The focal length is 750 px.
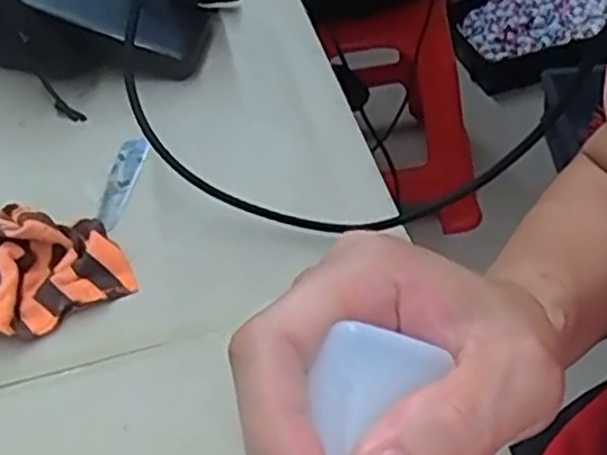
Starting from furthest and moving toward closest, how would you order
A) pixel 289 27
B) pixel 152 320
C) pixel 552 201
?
1. pixel 289 27
2. pixel 152 320
3. pixel 552 201

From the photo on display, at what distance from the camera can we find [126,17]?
0.594m

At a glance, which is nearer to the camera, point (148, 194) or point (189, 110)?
point (148, 194)

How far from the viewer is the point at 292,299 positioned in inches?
7.12

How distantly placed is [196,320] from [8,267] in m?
0.115

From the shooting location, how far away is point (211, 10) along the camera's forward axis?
662mm

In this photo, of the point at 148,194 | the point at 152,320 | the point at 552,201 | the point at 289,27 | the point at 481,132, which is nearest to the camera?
the point at 552,201

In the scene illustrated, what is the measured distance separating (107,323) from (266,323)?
0.864 feet

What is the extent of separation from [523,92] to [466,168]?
1.555 feet

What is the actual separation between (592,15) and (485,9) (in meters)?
0.248

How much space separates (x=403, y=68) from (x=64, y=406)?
1331 mm

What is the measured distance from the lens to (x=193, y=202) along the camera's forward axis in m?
0.485

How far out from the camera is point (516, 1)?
178.4 cm

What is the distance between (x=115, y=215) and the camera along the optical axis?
19.25 inches

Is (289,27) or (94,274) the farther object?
(289,27)

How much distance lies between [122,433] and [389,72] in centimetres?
132.8

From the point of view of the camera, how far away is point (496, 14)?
70.35 inches

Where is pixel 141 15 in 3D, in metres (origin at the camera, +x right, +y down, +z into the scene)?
(-0.129, -0.169, 0.605)

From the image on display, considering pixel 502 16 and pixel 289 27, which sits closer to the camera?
pixel 289 27

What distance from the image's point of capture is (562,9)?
68.34 inches

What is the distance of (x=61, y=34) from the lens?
0.557 m

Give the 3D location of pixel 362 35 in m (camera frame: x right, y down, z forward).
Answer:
(0.083, -0.272, 1.066)

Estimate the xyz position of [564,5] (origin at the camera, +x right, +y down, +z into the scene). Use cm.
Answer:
(61.2, -52.1, 174.1)
